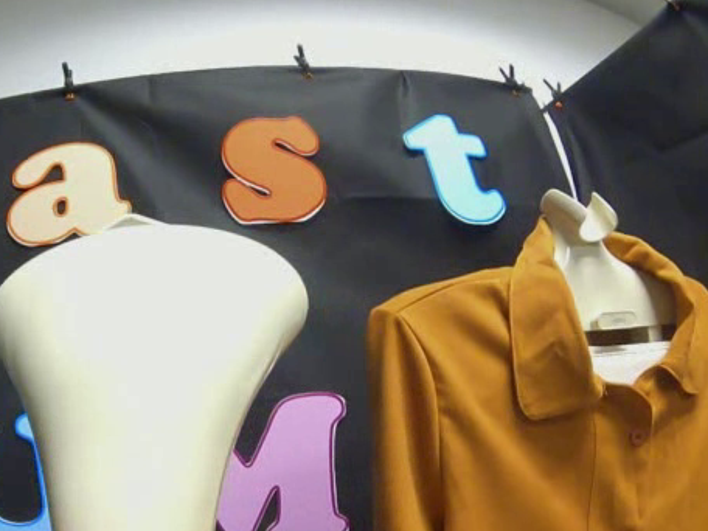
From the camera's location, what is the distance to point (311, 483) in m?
0.789

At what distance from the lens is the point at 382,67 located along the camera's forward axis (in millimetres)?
1179

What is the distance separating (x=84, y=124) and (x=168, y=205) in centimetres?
28.3

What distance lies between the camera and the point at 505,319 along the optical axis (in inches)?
15.03

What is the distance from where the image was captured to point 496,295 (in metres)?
0.392

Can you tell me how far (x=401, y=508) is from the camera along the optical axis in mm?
318

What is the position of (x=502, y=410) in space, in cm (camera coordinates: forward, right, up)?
(35.3, 11.6, -11.0)

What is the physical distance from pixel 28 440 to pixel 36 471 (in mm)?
66

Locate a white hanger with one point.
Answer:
(595, 270)

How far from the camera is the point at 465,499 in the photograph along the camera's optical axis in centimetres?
32.4

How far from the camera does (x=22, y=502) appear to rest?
0.638m

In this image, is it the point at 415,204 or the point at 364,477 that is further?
the point at 415,204

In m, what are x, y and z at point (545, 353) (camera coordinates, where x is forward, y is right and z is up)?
(0.354, 0.146, -0.062)

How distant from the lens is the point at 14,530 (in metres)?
0.614

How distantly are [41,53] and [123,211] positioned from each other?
1.965 ft

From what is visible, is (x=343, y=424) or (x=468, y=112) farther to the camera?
(x=468, y=112)

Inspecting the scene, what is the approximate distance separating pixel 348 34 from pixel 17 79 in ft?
2.674

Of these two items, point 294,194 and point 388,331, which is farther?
point 294,194
